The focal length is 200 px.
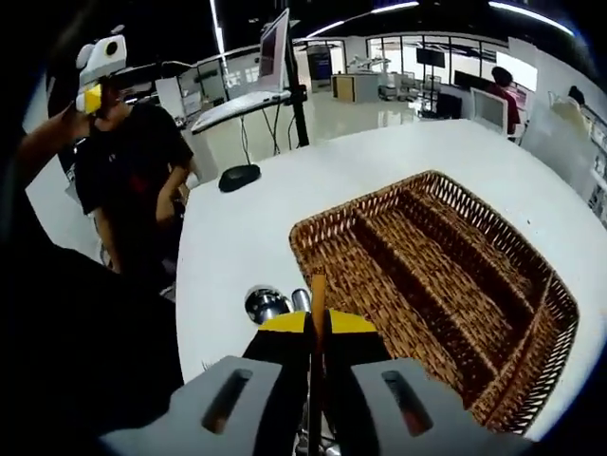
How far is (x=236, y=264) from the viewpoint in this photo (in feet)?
0.853

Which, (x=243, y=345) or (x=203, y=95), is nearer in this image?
(x=243, y=345)

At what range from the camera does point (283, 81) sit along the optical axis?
0.415 meters

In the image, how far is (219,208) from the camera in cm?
36.5

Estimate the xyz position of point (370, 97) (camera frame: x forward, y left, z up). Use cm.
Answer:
(417.0, -141.7, 312.8)

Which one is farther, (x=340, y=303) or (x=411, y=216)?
(x=411, y=216)

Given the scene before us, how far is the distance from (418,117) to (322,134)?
7.244 ft

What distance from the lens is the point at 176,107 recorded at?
3.946 meters

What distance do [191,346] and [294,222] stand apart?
23.3cm

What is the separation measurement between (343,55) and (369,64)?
116.2 centimetres

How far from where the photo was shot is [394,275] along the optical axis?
20.3cm

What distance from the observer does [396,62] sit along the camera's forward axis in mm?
3858

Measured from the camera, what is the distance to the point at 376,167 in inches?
15.59

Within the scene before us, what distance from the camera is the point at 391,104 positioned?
4.200m

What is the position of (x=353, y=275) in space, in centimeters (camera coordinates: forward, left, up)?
(22.1, -4.5, -6.1)

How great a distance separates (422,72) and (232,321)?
5.981 metres

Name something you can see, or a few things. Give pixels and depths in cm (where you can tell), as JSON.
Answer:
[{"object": "wooden utensil handle", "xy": [318, 294]}, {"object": "wicker tray", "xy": [427, 266], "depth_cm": 21.0}]

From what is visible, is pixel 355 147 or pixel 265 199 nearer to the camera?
pixel 265 199
